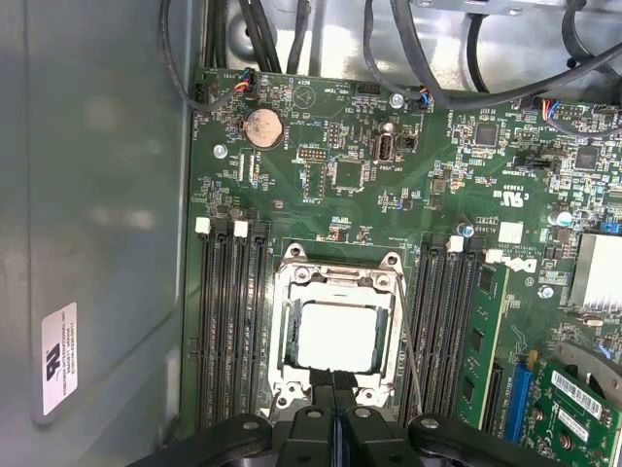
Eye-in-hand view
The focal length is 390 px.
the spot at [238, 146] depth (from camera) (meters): 0.216
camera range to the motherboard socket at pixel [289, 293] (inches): 8.8
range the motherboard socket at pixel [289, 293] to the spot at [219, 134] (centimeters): 9.8
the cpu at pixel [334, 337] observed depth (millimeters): 223
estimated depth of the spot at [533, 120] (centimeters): 21.3
